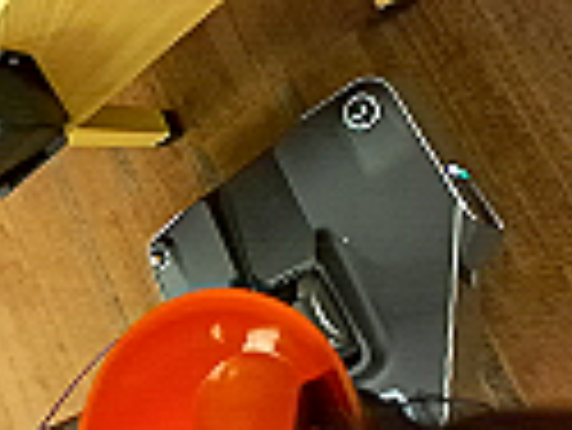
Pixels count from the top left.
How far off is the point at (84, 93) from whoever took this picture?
approximately 38.0 cm
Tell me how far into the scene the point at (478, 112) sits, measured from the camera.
approximately 81.3 cm
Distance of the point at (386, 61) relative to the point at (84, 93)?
approximately 67.6 cm
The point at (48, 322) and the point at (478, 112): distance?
approximately 175.7 cm
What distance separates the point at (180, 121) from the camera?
approximately 118.2 cm
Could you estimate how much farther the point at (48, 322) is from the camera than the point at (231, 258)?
approximately 88.5 cm
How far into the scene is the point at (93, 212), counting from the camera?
approximately 143.6 cm
